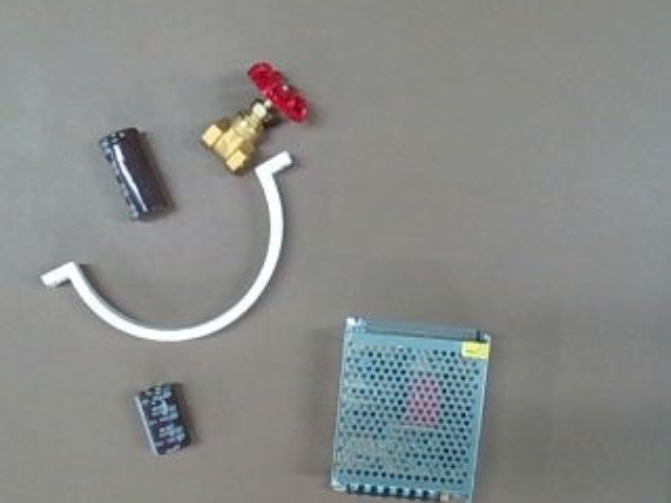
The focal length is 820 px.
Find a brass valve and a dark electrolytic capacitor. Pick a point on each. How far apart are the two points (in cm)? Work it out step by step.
Brass valve: pixel (235, 137), depth: about 57.1 cm
Dark electrolytic capacitor: pixel (124, 147), depth: about 57.1 cm
Gap across the image: about 7.9 cm
Depth gap = 57.1 - 57.1 = 0.0 cm
Total distance = sqrt(gap across the image^2 + depth gap^2) = sqrt(7.9^2 + 0.0^2) = 7.9 cm
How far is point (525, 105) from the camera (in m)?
0.588
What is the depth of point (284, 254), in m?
0.601
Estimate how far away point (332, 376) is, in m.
0.609
